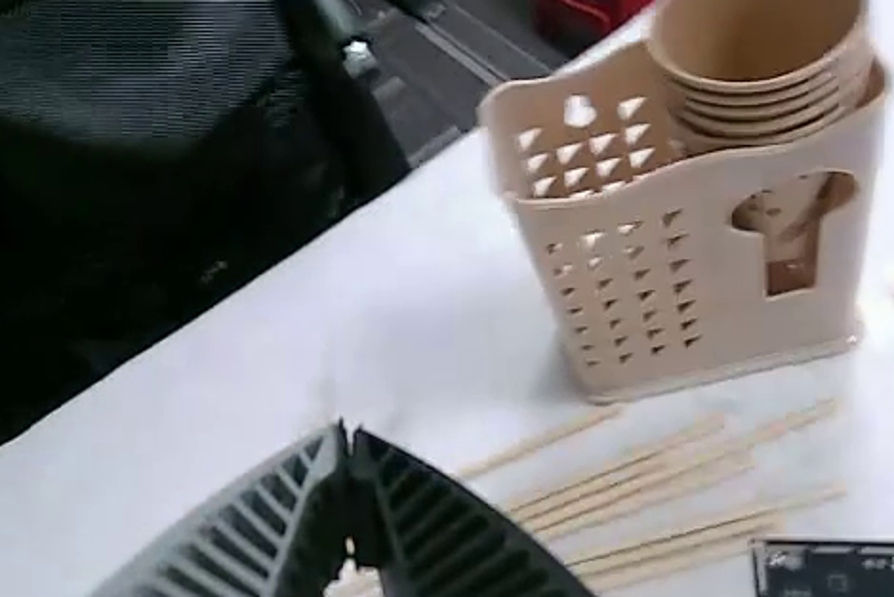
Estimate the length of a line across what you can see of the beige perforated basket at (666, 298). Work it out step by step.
Physical size ≈ 13.3 cm
Edge pixels: (526, 244), (876, 167)
Apparent size = sqrt((876 - 526)^2 + (244 - 167)^2) = 358 px
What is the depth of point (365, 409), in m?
0.49
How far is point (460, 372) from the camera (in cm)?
48.6
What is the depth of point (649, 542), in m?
0.40
